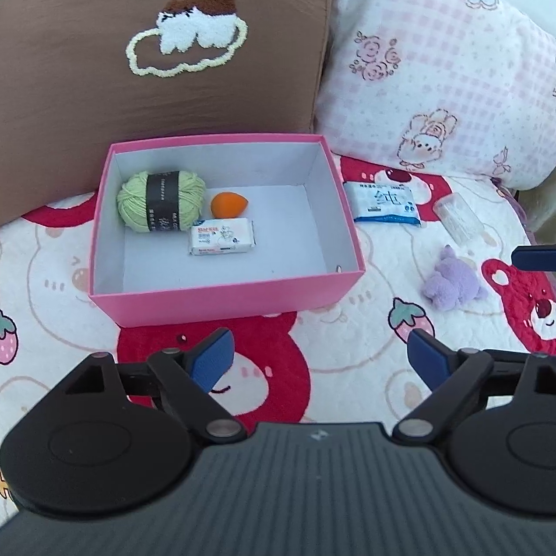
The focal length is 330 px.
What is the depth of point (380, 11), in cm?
34.9
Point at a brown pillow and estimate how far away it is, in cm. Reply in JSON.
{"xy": [139, 96], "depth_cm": 33.2}
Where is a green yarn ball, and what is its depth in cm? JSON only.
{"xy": [161, 200], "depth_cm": 36.5}
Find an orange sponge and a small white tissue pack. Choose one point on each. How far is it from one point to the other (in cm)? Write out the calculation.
Orange sponge: pixel (228, 205), depth ~ 42.5 cm
Small white tissue pack: pixel (221, 237), depth ~ 41.1 cm
Offset across the image ~ 4.4 cm
Depth offset = 42.5 - 41.1 = 1.4 cm
Straight-line distance = sqrt(offset across the image**2 + depth offset**2) = sqrt(4.4**2 + 1.4**2) = 4.6 cm
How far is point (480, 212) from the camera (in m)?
0.59
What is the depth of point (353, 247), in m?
0.36
